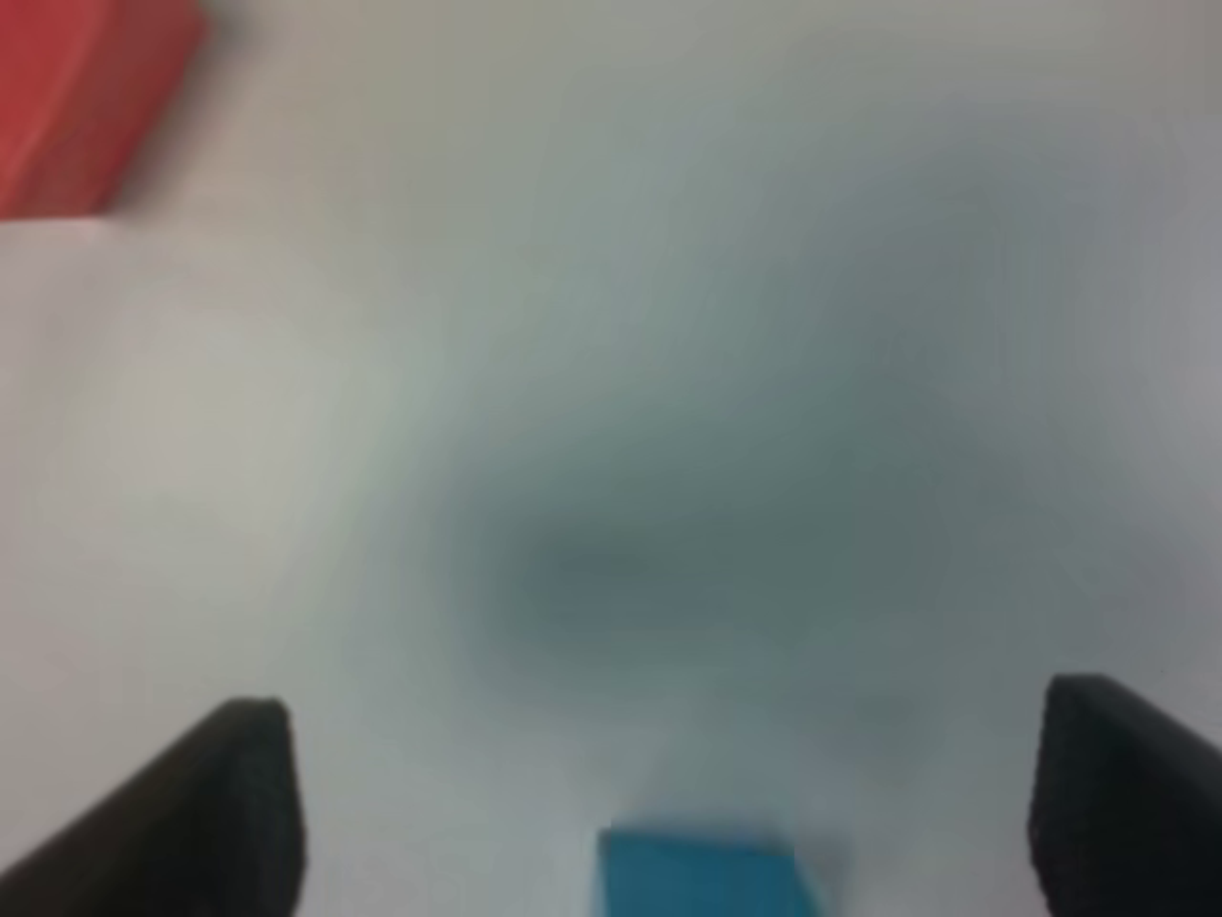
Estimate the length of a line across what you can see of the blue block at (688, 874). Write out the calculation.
True span ≈ 3.9 cm
Edges: (600, 874), (799, 874)
Apparent span = 799 - 600 = 199 px
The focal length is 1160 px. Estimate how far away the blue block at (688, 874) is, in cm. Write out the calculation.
Distance = focal length · true span / apparent span = 1160 · 3.9 / 199 = 22.7 cm
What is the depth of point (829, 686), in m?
0.227
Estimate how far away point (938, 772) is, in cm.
23.2
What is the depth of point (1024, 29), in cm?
21.5
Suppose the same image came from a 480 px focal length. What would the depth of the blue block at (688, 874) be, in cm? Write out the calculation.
Distance = focal length · true span / apparent span = 480 · 3.9 / 199 = 9.4 cm
